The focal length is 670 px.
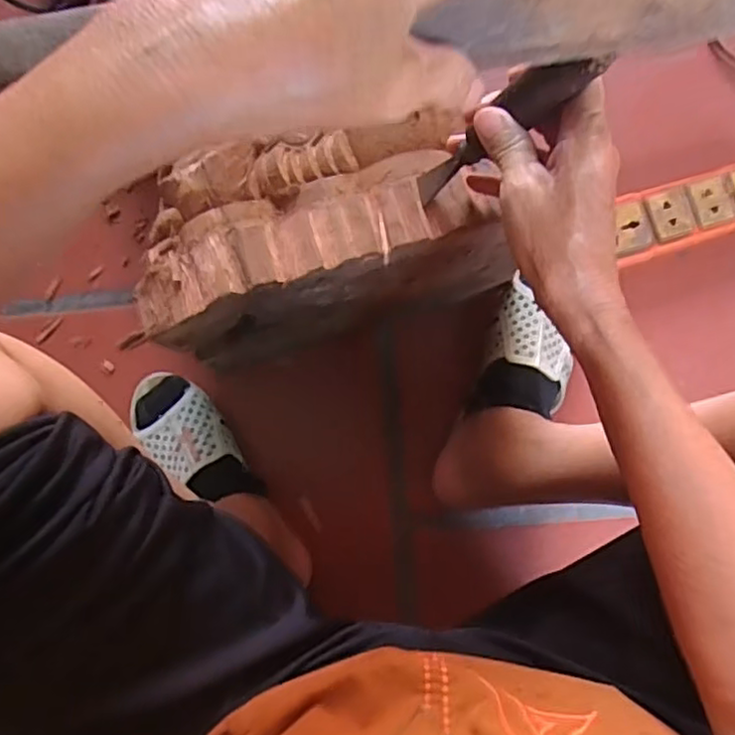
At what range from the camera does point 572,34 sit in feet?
0.907

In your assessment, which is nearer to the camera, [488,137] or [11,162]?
[11,162]

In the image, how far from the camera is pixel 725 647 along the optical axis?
0.992ft

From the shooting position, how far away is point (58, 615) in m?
0.304

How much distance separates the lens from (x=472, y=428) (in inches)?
22.55

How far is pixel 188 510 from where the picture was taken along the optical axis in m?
0.362

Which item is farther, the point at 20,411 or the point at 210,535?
the point at 210,535

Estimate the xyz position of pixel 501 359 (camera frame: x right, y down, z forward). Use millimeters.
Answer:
(117, -7, 585)

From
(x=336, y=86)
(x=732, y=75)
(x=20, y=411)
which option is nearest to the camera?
(x=336, y=86)

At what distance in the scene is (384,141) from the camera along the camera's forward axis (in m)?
0.458

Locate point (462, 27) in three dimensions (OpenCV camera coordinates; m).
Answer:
(0.036, -0.128, 0.252)

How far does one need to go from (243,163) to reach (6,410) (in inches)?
9.53

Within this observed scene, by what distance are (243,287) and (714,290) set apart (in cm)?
45.2

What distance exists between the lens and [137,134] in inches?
7.33

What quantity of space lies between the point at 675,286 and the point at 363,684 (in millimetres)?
491

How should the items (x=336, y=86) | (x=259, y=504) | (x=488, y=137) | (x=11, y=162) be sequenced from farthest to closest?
(x=259, y=504) → (x=488, y=137) → (x=336, y=86) → (x=11, y=162)

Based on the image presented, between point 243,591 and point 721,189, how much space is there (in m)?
0.539

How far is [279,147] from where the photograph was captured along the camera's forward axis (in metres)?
0.460

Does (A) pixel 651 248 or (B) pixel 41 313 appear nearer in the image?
(A) pixel 651 248

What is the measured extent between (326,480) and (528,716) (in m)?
0.365

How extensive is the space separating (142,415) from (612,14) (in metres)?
0.513

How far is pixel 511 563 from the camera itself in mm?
634

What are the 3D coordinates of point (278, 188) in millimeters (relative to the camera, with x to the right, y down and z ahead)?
(-61, -123, 459)
